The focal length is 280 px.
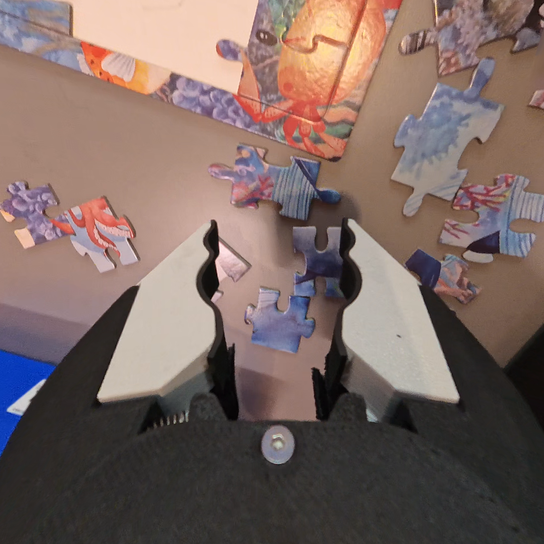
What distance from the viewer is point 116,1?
0.129 meters

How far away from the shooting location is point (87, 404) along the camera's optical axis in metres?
0.063

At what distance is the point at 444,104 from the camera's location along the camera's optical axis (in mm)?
125

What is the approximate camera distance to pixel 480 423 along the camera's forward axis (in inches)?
2.25

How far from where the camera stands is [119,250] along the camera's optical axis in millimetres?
192

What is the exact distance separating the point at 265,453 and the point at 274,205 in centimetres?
13.1

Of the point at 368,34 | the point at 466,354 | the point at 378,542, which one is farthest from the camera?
the point at 368,34

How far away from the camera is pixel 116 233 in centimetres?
18.7

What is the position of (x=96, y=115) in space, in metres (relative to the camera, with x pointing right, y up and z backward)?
(-0.100, 0.090, -0.155)

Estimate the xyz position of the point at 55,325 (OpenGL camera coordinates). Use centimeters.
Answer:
(-17.5, -4.1, -23.6)

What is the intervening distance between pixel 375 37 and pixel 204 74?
8.4 centimetres

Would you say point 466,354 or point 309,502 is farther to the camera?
point 466,354

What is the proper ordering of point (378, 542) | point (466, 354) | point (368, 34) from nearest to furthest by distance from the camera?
point (378, 542) → point (466, 354) → point (368, 34)

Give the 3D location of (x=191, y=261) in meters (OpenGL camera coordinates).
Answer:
(-0.029, 0.005, -0.103)

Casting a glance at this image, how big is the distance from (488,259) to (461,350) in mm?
116

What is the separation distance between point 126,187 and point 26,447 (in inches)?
5.95

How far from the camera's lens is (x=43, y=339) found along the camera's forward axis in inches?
9.64

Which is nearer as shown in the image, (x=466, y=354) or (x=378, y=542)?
(x=378, y=542)

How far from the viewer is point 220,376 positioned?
79 mm

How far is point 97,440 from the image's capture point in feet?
0.187

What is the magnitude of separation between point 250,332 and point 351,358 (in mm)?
142

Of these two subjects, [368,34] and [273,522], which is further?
[368,34]

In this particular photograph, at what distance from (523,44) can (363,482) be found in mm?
175
